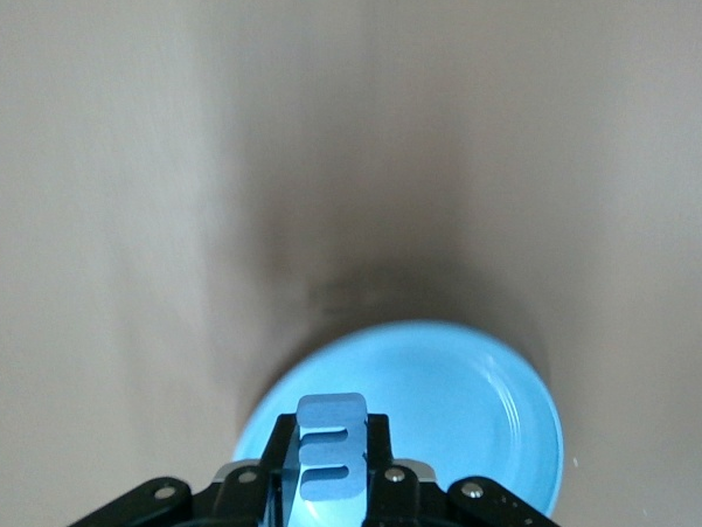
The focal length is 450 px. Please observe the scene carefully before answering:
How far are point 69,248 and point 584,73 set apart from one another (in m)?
0.290

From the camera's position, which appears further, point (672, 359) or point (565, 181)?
point (672, 359)

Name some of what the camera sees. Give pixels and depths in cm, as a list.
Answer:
- blue plate [463, 380]: 26.2 cm

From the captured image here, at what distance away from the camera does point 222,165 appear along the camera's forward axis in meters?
0.230

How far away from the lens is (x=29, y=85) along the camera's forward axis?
0.210 meters

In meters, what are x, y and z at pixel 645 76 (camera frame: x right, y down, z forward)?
(0.171, -0.109, 0.259)

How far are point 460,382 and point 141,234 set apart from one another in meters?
0.192

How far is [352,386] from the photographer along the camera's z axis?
254mm

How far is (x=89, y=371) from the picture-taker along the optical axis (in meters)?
0.237

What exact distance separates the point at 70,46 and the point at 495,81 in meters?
0.210

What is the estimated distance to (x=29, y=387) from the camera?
0.233m

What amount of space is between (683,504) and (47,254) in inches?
17.51

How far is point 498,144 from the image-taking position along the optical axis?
25.1cm

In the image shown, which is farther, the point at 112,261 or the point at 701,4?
the point at 701,4

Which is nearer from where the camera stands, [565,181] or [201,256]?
[201,256]

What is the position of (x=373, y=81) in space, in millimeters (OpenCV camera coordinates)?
(12, -94, 234)

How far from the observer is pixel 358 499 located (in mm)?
267

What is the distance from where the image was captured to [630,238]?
0.276 m
